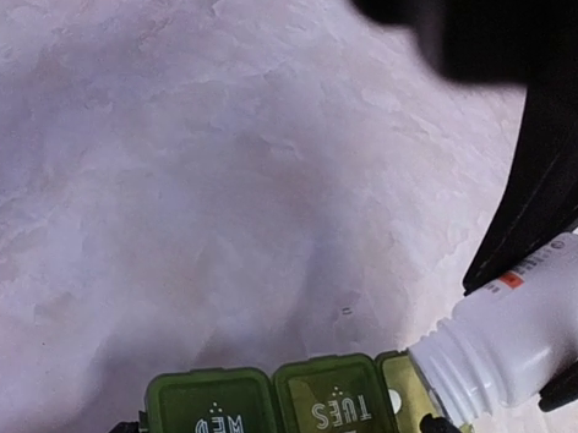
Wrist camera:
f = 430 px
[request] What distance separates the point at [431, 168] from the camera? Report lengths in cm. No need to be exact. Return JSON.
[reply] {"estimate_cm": 21}
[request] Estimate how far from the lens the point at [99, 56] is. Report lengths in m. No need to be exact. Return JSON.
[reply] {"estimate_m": 0.16}
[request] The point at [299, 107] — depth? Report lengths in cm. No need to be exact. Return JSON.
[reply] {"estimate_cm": 19}
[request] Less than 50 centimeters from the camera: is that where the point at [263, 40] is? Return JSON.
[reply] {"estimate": true}
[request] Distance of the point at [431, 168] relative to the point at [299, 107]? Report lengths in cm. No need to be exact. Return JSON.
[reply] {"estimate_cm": 7}
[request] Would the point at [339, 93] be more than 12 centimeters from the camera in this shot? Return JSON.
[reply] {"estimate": true}
